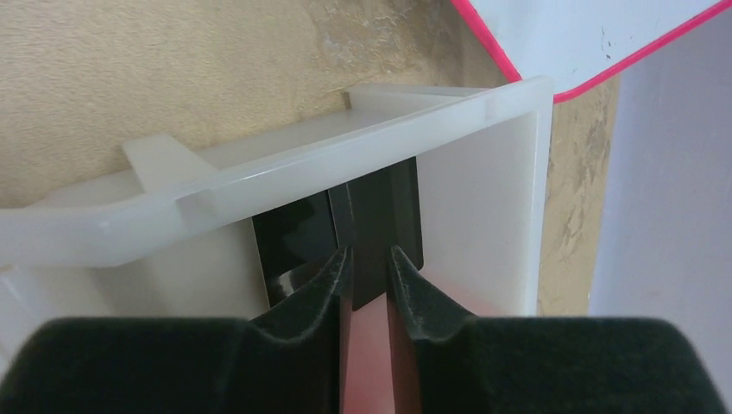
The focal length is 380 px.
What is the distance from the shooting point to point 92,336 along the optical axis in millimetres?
33

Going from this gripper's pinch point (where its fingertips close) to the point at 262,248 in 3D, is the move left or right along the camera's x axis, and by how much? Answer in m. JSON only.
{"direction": "left", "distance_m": 0.044}

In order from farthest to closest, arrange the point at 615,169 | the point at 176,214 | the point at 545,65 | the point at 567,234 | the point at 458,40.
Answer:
the point at 615,169 > the point at 567,234 > the point at 458,40 > the point at 545,65 > the point at 176,214

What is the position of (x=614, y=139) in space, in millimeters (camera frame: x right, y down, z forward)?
(237, -73, 365)

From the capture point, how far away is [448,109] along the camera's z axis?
0.10 meters

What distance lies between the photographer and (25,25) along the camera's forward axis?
4.13 inches

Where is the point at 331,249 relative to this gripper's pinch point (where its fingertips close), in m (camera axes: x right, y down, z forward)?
(-0.018, 0.002, 0.026)

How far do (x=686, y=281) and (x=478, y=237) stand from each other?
0.36m

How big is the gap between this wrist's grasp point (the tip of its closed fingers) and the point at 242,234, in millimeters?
55

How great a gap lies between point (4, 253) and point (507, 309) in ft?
0.57

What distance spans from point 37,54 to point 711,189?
469 mm

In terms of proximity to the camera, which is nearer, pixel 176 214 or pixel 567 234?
pixel 176 214

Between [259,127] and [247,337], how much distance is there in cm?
13.2

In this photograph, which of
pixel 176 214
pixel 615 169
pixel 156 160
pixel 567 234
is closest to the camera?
pixel 176 214

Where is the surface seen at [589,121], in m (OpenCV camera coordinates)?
(0.183, -0.078, 0.316)

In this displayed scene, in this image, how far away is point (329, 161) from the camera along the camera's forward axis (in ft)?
0.29

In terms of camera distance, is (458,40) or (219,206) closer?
(219,206)

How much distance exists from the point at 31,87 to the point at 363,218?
12.7cm

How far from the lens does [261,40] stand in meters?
0.14

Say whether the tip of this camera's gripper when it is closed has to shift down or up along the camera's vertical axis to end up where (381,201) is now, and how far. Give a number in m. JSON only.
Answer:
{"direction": "up", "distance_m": 0.021}

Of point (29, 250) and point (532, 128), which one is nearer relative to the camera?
point (29, 250)

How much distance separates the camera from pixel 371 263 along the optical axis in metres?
0.19

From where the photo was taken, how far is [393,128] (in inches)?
3.78

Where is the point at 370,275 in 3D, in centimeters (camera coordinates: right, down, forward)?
(-0.1, 3.2, 19.6)

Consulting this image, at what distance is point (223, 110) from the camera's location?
143 millimetres

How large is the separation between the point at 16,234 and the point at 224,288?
9.5cm

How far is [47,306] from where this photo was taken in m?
0.09
